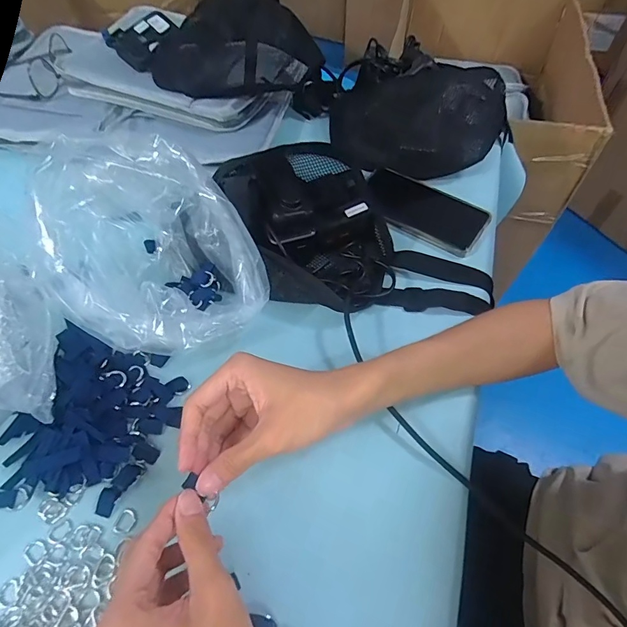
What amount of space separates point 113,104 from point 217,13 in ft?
0.654

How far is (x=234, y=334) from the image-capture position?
40.8 cm

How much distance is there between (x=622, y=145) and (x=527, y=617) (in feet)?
4.618

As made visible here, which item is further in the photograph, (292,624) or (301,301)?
(301,301)

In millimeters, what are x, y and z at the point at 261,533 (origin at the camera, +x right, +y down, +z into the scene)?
(-42, 176, 327)

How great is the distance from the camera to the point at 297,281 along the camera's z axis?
0.417 m

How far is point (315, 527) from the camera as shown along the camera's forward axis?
33.1 cm

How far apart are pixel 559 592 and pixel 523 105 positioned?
103.2 cm

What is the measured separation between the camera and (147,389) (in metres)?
0.385

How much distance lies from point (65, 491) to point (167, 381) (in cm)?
12.1

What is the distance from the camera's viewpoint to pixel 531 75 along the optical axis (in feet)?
3.969

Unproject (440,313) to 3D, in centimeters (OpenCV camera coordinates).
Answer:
(13.7, 0.0, 44.0)

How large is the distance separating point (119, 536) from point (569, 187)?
2.927 feet

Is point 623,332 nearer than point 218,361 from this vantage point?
Yes

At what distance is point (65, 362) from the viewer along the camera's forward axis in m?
0.408

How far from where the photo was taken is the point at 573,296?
0.385 m

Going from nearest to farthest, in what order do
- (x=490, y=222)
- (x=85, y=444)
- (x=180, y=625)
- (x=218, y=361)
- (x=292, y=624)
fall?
(x=180, y=625) → (x=292, y=624) → (x=85, y=444) → (x=218, y=361) → (x=490, y=222)

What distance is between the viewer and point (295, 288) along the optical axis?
1.386 ft

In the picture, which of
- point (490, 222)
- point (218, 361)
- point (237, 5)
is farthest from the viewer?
point (237, 5)

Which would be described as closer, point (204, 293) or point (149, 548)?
point (149, 548)

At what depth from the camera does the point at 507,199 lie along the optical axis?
2.533 ft

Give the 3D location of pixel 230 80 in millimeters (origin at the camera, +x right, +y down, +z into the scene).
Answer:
(-113, -319, 559)

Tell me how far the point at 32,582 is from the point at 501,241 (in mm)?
917
